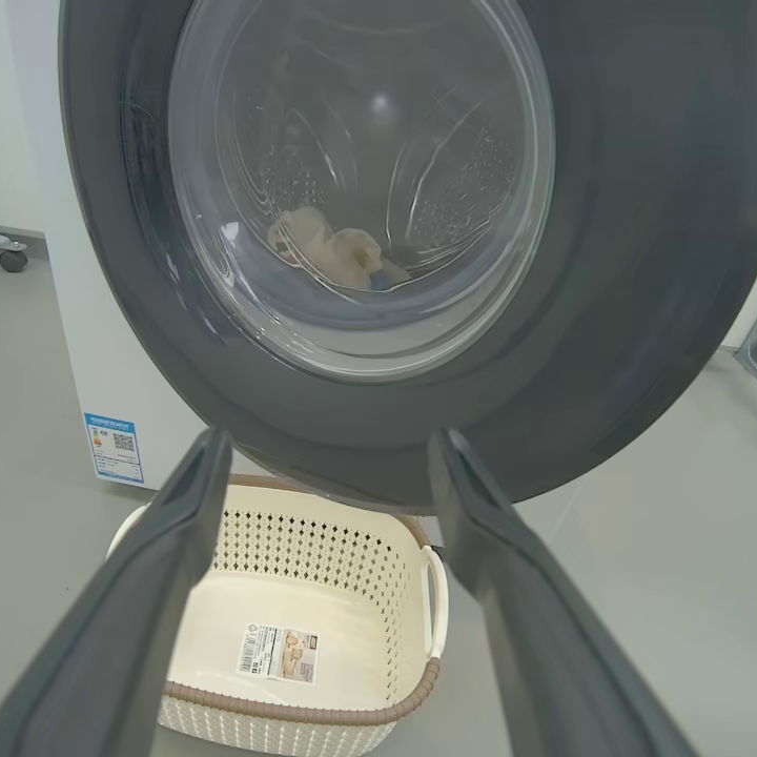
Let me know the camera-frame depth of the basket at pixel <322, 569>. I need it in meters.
0.603 meters from the camera.
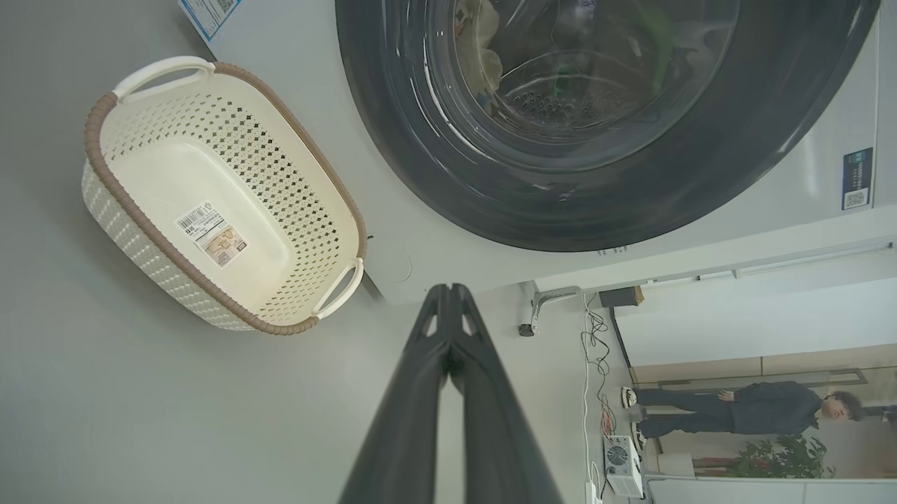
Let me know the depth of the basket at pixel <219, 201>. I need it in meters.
0.477 meters from the camera.
